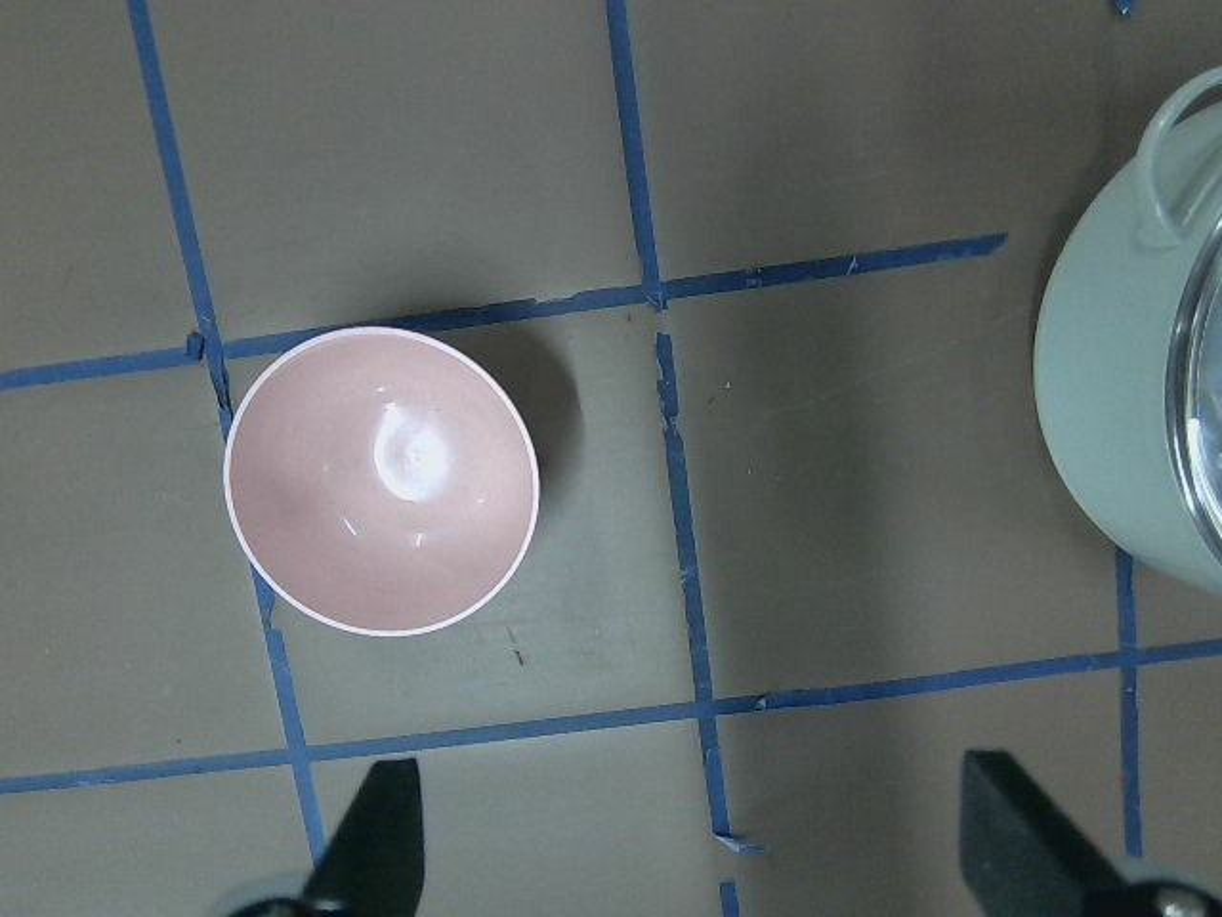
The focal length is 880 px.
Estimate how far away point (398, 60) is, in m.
0.45
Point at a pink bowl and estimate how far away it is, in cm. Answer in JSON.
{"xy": [384, 469], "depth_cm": 47.5}
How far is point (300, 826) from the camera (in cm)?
52.6
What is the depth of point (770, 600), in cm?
49.4
